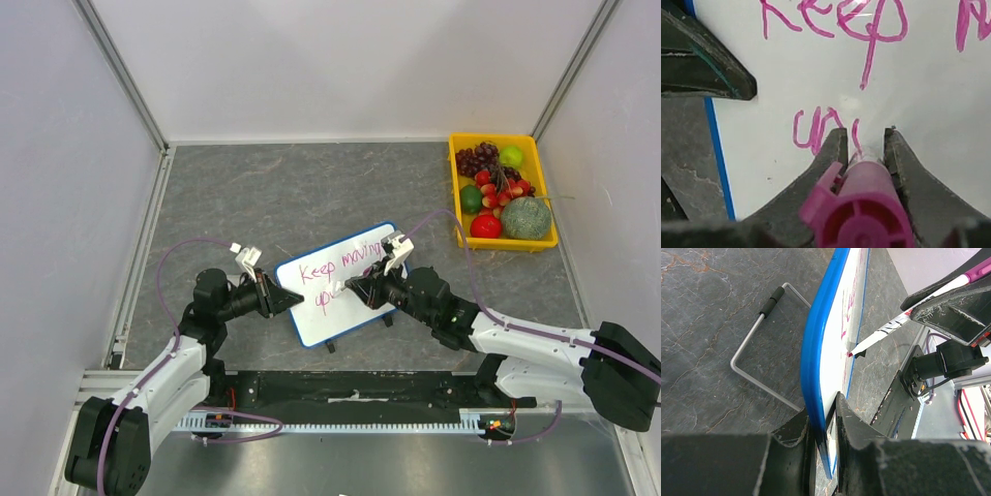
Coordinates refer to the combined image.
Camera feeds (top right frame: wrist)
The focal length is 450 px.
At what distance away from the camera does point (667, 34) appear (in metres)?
0.245

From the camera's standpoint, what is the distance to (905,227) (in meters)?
0.073

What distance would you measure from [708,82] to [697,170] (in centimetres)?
16.8

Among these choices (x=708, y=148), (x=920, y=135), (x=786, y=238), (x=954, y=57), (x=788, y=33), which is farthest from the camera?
(x=708, y=148)

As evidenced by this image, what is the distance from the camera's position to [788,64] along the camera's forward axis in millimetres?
226

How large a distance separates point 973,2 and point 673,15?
154 millimetres

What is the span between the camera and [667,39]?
247 mm

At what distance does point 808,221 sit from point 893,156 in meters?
0.044

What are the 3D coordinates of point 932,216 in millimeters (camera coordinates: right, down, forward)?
(19, 17, 80)

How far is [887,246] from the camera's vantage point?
70 mm

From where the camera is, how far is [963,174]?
192 mm

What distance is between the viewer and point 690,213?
38.9 cm

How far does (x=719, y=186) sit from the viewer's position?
37.9cm

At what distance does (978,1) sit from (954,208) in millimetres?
103

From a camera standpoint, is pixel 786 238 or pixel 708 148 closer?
pixel 786 238

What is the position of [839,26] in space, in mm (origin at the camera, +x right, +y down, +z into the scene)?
(6, -44, 200)

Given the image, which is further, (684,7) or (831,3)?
(684,7)

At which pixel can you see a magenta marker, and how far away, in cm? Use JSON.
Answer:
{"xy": [860, 237], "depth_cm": 7.2}
